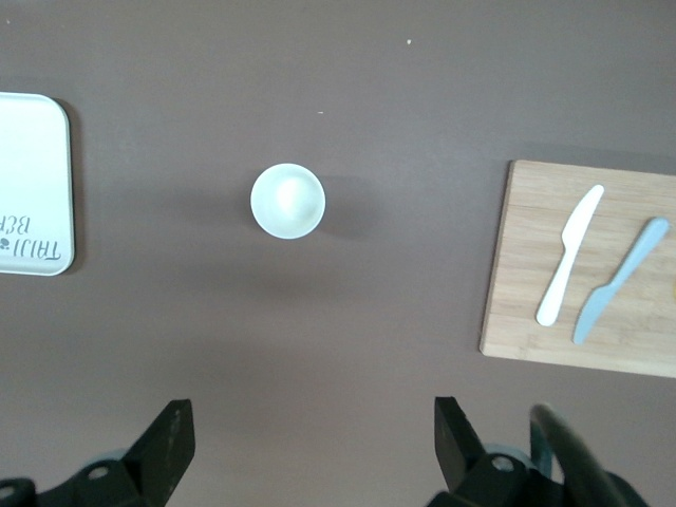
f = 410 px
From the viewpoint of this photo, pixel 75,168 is 19.8 inches away.
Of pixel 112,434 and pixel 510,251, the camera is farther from pixel 112,434.
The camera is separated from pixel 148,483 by 4.5 inches.
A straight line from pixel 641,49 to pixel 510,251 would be 10.4 inches long.
